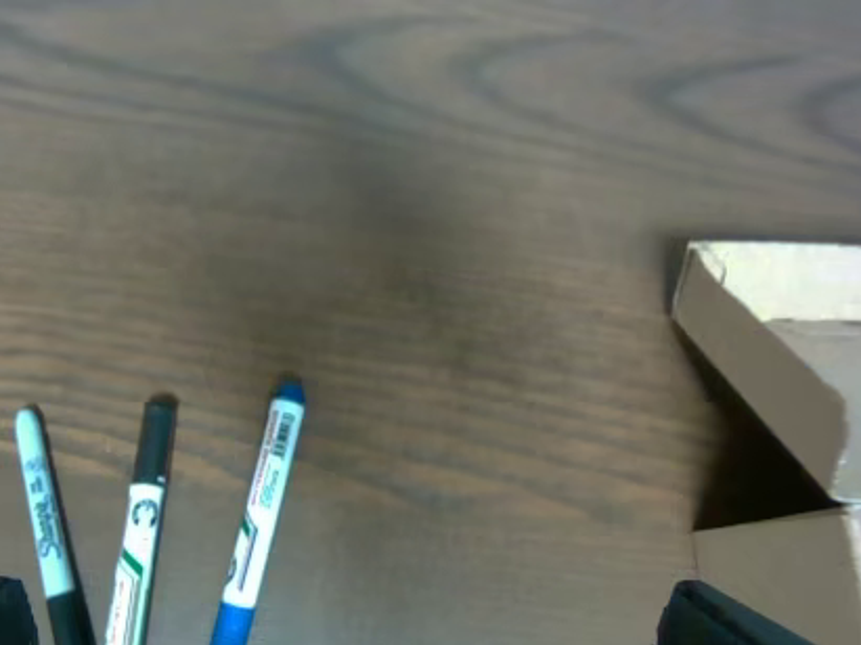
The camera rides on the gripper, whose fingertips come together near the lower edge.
My fingers vs the box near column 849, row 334: how far apart, left to right?
A: right: 0.246 m B: left: 0.246 m
Answer: A
Would the box remain out ahead of the end effector after it moves 0.1 m forward?
A: No B: Yes
Answer: B
